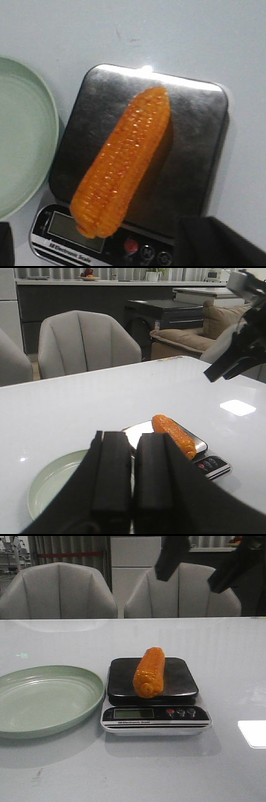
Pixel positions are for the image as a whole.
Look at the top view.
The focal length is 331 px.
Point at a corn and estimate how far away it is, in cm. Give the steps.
Location: (123, 162)
Endpoints: (84, 235), (159, 86)
Size in pixels = √((159 - 84)² + (235 - 86)²) = 167 px
True size ≈ 13.6 cm
Distance from the camera = focal length · true size / size in pixels = 331 · 13.6 / 167 = 27.0 cm
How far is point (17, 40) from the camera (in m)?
0.41
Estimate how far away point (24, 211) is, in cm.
34.5
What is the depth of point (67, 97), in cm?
36.9
